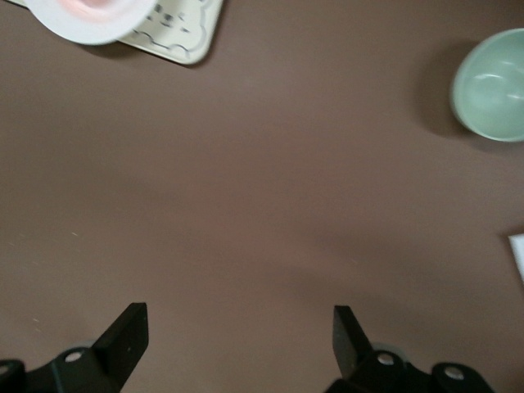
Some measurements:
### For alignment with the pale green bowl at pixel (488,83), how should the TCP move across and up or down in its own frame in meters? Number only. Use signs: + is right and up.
(+0.293, +0.174)

